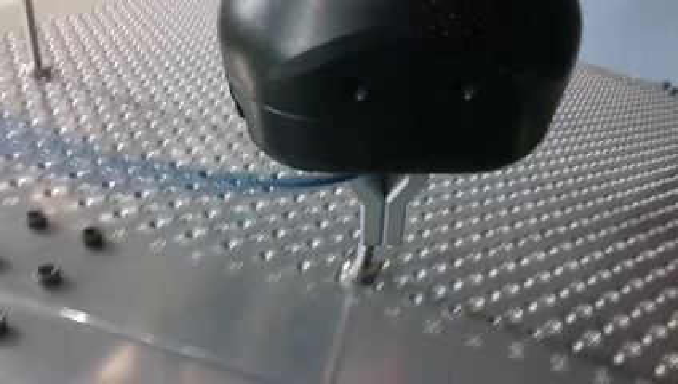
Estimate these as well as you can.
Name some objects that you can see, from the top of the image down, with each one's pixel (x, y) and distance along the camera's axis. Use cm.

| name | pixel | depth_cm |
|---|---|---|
| metal rod | [31, 26] | 35.9 |
| black screw | [35, 220] | 23.6 |
| black screw | [91, 237] | 23.3 |
| black screw | [371, 269] | 26.1 |
| black screw | [50, 276] | 21.3 |

